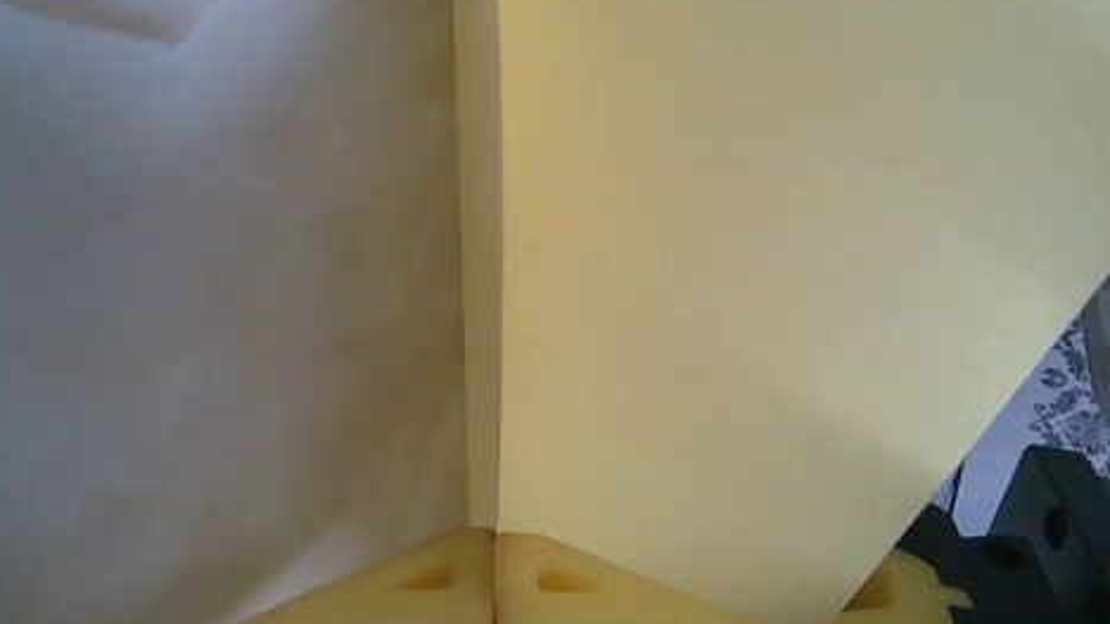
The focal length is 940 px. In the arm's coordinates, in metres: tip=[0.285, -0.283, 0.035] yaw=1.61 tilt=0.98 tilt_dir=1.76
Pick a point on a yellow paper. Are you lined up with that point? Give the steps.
Yellow paper: at (821, 136)
Going straight down, the gripper lands at: (343, 511)
Error right in the image ≈ 0.035 m
Error up in the image ≈ 0.042 m
Image right, in the arm's axes = (cos(yaw), sin(yaw)) = (cos(1.61), sin(1.61)) = (-0.039, 0.999)
Image up, in the arm's axes = (-sin(yaw), cos(yaw)) = (-0.999, -0.039)
Move = error right × image right + error up × image up = 0.035 × (-0.039, 0.999) + 0.042 × (-0.999, -0.039) = (-0.043, 0.033) m
Goal = tip + move = (0.285, -0.283) + (-0.043, 0.033) = (0.242, -0.250) m
Length of the move = √((-0.043)² + 0.033²) = 0.054 m
Lined up (within 0.02 m)? 0.054 ≥ 0.02, so no
